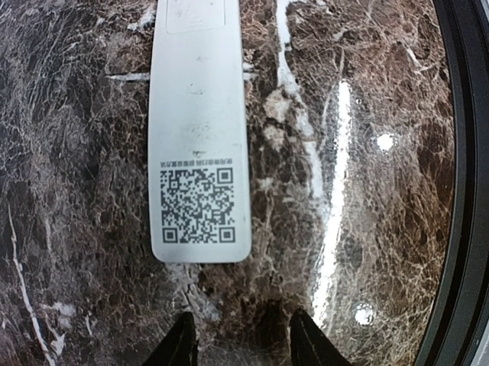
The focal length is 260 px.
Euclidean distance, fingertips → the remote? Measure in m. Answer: 0.068
